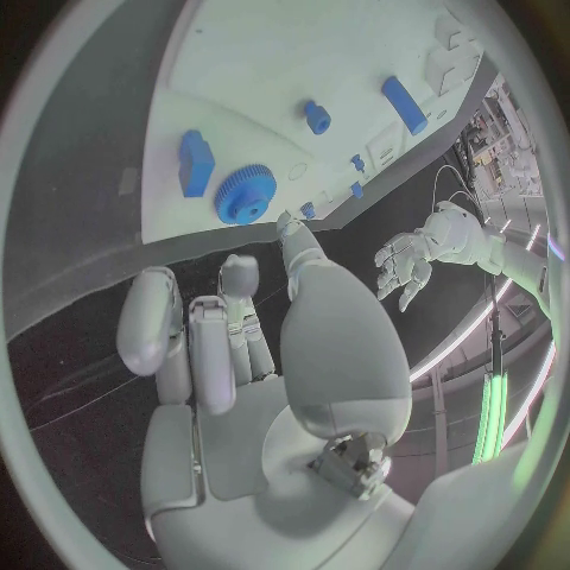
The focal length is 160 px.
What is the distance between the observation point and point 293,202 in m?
0.223

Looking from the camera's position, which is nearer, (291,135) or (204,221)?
(291,135)

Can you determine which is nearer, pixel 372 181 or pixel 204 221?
pixel 204 221

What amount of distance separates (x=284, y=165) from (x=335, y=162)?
0.263ft

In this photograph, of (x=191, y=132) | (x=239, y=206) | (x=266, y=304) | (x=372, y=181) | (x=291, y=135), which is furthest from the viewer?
(x=266, y=304)

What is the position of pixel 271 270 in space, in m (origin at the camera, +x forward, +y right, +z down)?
(0.933, -0.050, -0.067)

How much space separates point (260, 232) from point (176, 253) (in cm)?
14.1

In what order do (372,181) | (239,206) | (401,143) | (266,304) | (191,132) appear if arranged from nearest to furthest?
(191,132), (239,206), (401,143), (372,181), (266,304)

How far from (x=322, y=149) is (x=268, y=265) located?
0.799 m

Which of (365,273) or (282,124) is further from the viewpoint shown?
(365,273)

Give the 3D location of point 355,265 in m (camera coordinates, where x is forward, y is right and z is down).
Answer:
(0.914, 0.461, -0.093)

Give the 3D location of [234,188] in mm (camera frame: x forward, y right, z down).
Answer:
(112, -35, -59)

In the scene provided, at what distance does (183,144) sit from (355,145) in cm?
18.4

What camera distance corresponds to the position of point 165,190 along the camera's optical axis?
0.085 metres

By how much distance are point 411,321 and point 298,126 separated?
1321 millimetres

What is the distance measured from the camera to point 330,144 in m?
0.133

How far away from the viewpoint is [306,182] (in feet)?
0.618

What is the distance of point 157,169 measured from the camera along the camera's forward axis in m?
0.068

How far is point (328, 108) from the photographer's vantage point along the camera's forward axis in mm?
90

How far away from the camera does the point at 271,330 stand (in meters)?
0.858

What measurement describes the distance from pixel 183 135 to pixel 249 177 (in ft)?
0.188

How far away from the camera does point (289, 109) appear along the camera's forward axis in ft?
0.240

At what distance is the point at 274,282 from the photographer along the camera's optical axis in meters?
0.935
